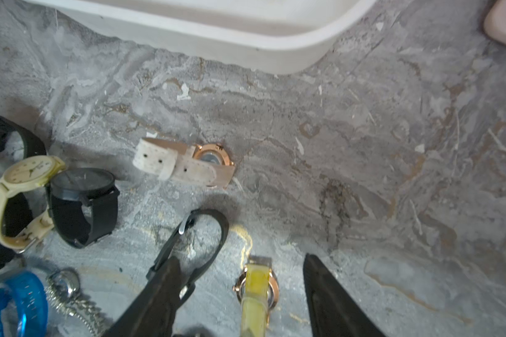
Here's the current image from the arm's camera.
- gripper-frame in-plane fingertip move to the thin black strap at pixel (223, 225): Left: 1.6 cm and down: 2.6 cm.
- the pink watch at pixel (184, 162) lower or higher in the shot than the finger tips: Higher.
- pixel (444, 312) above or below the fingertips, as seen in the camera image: Below.
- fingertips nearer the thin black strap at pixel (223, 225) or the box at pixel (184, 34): The thin black strap.
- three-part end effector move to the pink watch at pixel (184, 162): Left: 3.4 cm, up: 3.1 cm and forward: 3.7 cm.
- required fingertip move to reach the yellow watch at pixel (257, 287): Right: 0.8 cm, down: 5.3 cm and forward: 2.4 cm.
